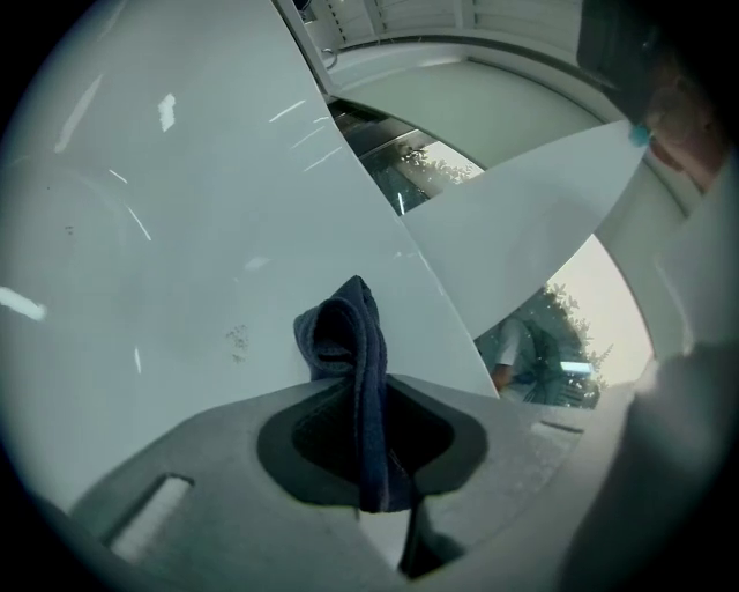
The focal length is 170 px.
additional distance pixel (x=359, y=259) beyond the dark blue cloth at pixel (x=348, y=335) (cm) ... 5.1
Distance (pixel (x=440, y=361), the dark blue cloth at pixel (x=348, y=335)) (cm) ... 7.1
distance from pixel (x=461, y=300) to pixel (x=359, y=259) (cm) ... 13.1
pixel (x=249, y=312) z distance from camera (cm) ... 16.4
lens-to-pixel (x=440, y=361) distance (cm) ... 12.0
camera-to-pixel (x=519, y=227) distance (cm) ... 19.9
measured depth of pixel (x=365, y=254) (cm) ... 16.4
farthest of pixel (x=461, y=300) and pixel (x=245, y=396) ... pixel (x=461, y=300)
